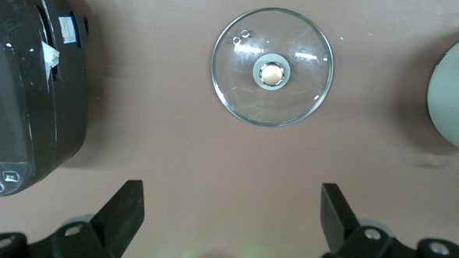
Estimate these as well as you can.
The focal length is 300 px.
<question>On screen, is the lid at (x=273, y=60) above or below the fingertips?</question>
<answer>above</answer>
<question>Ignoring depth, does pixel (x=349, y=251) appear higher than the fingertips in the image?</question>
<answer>no</answer>
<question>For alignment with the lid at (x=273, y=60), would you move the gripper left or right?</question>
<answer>right</answer>
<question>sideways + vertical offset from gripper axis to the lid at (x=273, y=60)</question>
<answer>4.9 cm right; 7.3 cm up</answer>
